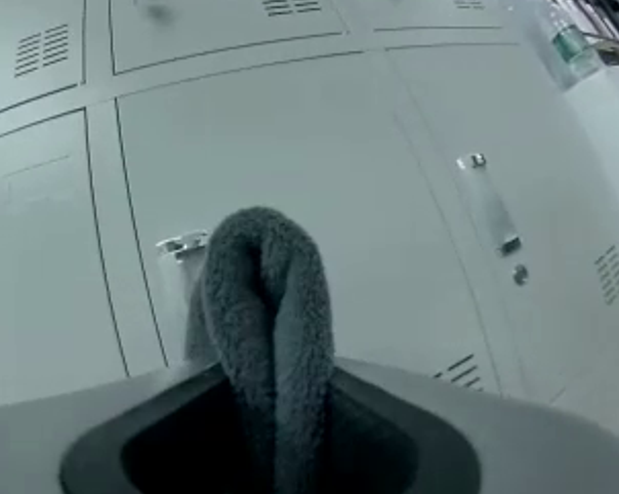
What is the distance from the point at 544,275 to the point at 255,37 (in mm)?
403

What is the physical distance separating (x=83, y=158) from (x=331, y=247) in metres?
0.231

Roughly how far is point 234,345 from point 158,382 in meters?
0.024

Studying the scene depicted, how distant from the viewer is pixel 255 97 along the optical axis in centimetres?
26.6

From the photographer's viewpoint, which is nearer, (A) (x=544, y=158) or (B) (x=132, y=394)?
(B) (x=132, y=394)

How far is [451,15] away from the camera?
0.355 m

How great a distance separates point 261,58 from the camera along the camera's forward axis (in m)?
0.275

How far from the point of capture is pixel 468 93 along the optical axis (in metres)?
0.327

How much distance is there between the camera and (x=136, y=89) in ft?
0.793

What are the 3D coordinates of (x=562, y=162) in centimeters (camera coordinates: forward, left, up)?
(34.5, -33.7, 9.9)

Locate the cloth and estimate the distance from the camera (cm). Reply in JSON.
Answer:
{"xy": [267, 384], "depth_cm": 8.9}

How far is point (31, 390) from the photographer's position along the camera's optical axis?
0.185m

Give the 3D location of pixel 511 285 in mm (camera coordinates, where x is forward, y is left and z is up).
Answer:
(291, -203, -43)

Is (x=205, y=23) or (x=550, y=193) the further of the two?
(x=550, y=193)

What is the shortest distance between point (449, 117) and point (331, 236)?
0.198m

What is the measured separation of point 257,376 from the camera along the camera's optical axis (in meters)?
0.088

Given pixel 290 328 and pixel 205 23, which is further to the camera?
pixel 205 23

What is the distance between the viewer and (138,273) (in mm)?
221
